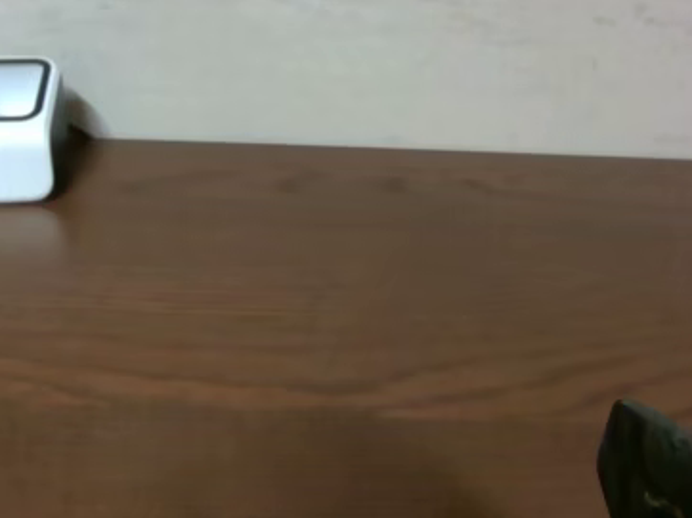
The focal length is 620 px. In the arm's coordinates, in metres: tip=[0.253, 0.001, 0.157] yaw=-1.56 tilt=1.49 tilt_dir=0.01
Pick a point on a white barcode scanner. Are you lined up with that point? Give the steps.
White barcode scanner: pixel (0, 132)
Spot straight below the gripper: below the image
Error right in the image ≈ -0.218 m
Error up in the image ≈ 0.379 m
Image right, in the arm's axes = (cos(yaw), sin(yaw)) = (cos(-1.56), sin(-1.56)) = (0.011, -1.000)
Image up, in the arm's axes = (-sin(yaw), cos(yaw)) = (1.000, 0.011)
Move = error right × image right + error up × image up = -0.218 × (0.011, -1.000) + 0.379 × (1.000, 0.011) = (0.377, 0.222) m
New position = tip + move = (0.253, 0.001) + (0.377, 0.222) = (0.630, 0.223) m
Length of the move = √(0.377² + 0.222²) = 0.438 m
Lined up (within 0.02 m)? 0.438 ≥ 0.02, so no
